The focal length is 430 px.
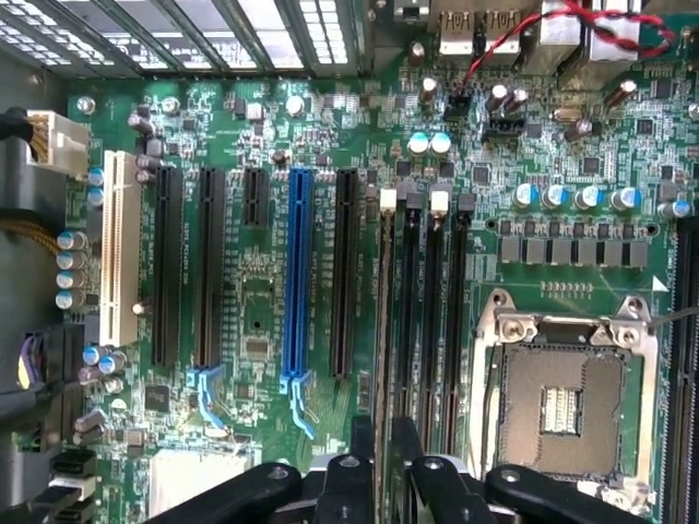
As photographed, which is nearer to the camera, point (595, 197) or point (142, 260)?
point (595, 197)

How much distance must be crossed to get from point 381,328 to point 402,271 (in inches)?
1.05

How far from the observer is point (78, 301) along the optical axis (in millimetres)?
201

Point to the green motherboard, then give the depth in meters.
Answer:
(262, 284), 0.197 meters

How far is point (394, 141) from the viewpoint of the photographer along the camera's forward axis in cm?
19.1

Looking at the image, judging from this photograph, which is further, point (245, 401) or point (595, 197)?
point (245, 401)

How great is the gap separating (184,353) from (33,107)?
13.1cm

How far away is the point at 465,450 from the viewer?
189mm

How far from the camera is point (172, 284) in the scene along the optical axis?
196 mm

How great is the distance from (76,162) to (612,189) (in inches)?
9.36

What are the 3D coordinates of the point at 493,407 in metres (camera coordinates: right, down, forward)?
(0.063, 0.062, 0.187)

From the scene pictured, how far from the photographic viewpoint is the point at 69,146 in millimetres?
186

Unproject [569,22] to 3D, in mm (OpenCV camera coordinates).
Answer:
(81, -90, 156)

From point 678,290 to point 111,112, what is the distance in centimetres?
26.5

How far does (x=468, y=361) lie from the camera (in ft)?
0.618

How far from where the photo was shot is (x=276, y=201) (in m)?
0.196

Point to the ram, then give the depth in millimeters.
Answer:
(382,307), 178 millimeters

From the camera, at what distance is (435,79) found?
0.187 m
